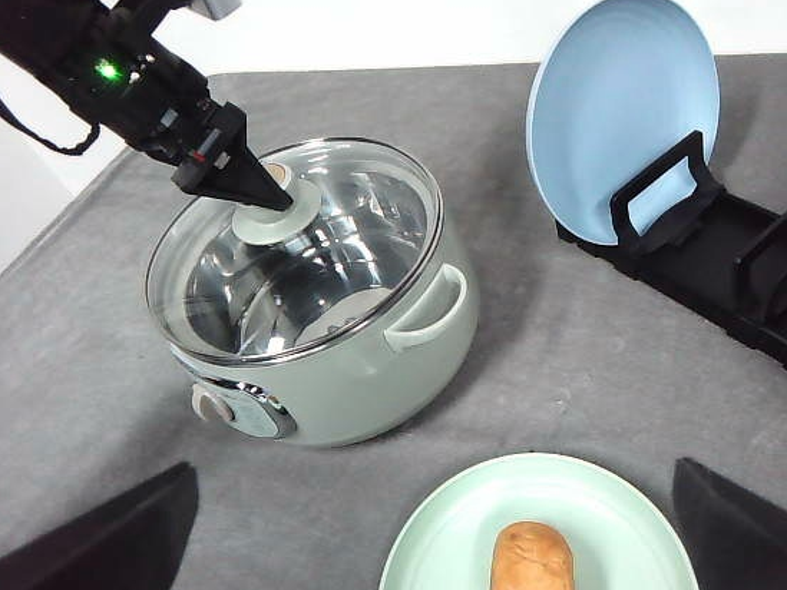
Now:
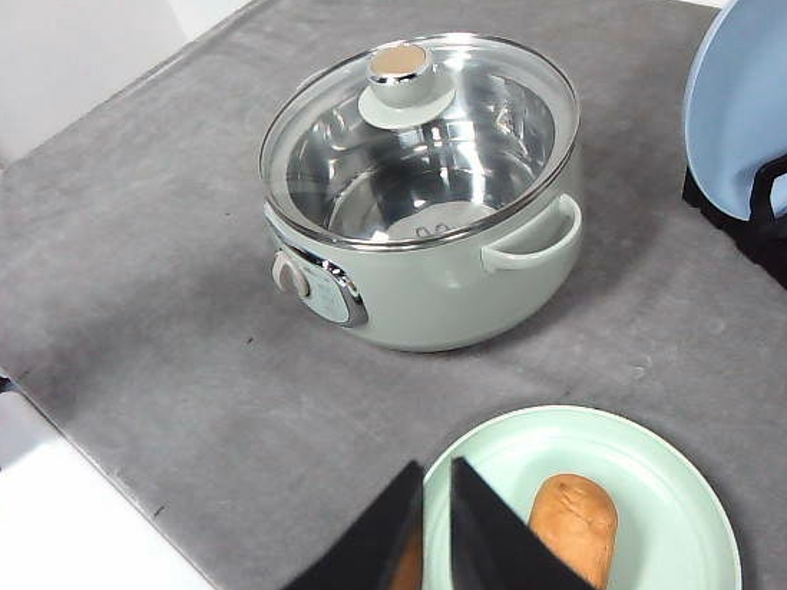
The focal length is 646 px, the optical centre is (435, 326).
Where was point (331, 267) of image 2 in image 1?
[248, 387]
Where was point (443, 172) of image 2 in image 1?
[338, 268]
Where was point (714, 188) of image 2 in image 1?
[579, 223]
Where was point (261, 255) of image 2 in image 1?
[182, 389]
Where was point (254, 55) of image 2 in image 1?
[137, 199]
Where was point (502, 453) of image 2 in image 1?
[455, 519]
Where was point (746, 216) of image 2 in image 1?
[614, 241]
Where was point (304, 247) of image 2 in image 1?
[217, 375]
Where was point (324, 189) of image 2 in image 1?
[226, 315]
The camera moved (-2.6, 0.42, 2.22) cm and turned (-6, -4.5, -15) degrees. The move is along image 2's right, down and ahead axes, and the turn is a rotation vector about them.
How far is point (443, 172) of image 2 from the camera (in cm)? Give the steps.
Match in image 1: (338, 268)
Lens distortion: small
Corrected for the turn = (338, 268) rotated by (6, 4.5, 15) degrees = (415, 183)
Shift in x = 415 - 443 = -28 px
Pixels from centre = 415 - 435 = -20 px
Depth = (focal length · move right - pixels from centre · move ahead) / shift = (646 · (-2.6) - (-20) · 2.22) / (-28) = (-1679.6 - (-44.4)) / (-28) = -1635.2 / (-28) = 58.4 cm
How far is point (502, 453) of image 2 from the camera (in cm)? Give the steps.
Match in image 1: (455, 519)
Lens distortion: small
Corrected for the turn = (455, 519) rotated by (6, 4.5, 15) degrees = (463, 454)
Shift in x = 463 - 502 = -39 px
Pixels from centre = 463 - 435 = 28 px
Depth = (focal length · move right - pixels from centre · move ahead) / shift = (646 · (-2.6) - 28 · 2.22) / (-39) = (-1679.6 - 62.16) / (-39) = -1741.76 / (-39) = 44.7 cm
